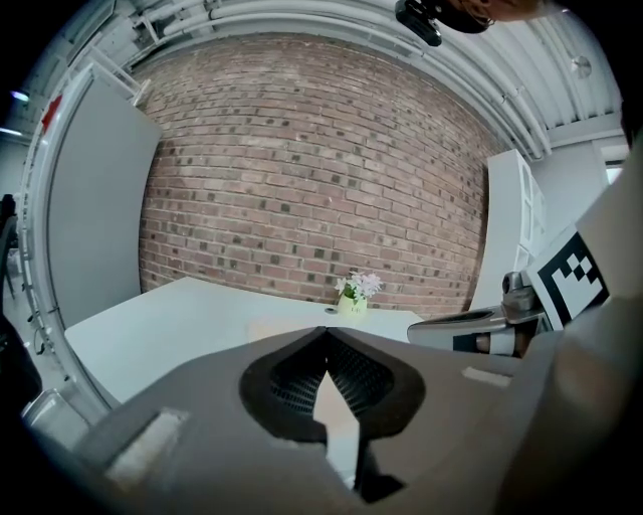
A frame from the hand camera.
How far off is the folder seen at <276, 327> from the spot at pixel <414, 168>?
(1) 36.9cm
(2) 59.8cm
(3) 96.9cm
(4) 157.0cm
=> 3
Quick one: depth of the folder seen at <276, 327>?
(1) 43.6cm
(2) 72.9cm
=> 1
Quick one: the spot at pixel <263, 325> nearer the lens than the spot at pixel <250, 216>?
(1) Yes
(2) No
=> 1
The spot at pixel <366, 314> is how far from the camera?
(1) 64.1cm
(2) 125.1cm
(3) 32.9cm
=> 1
